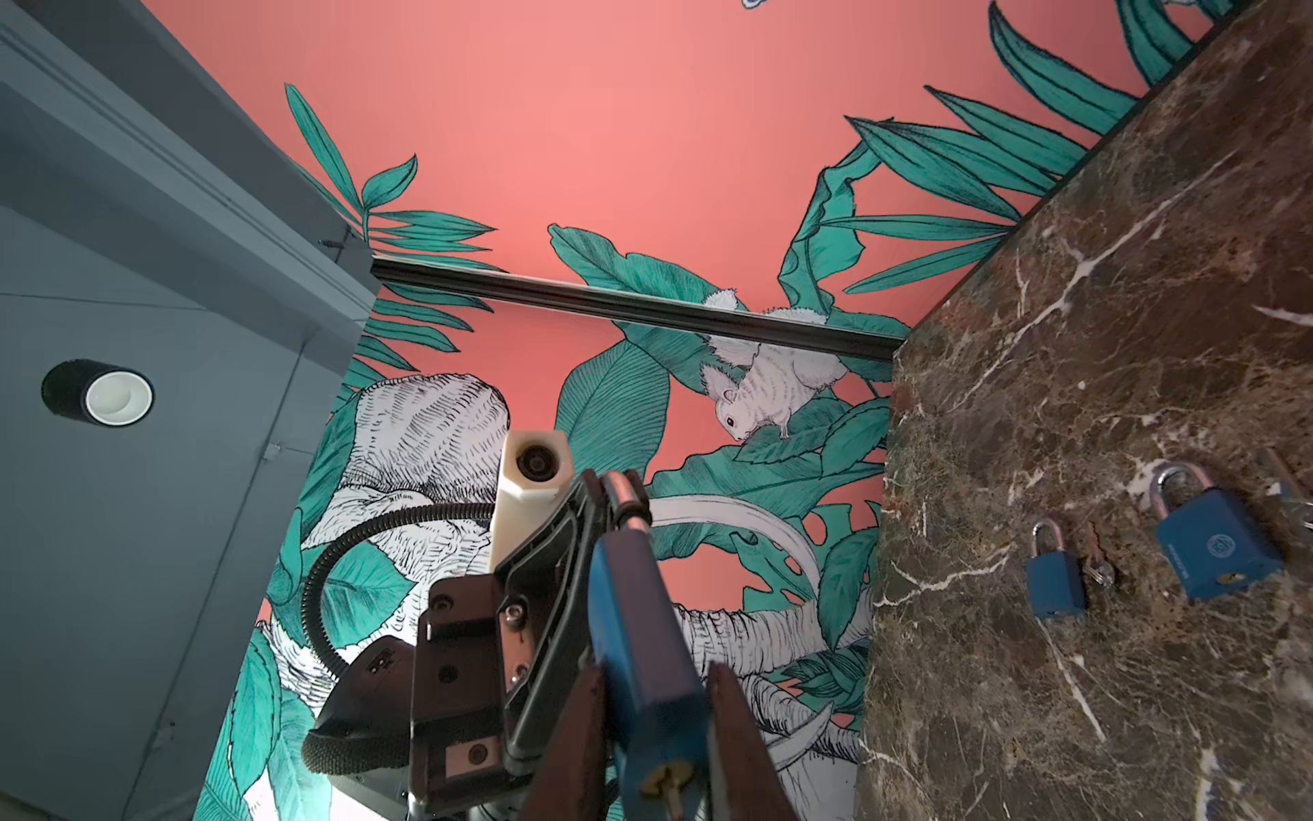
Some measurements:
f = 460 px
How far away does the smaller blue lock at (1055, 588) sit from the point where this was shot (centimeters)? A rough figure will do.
roughly 30 cm
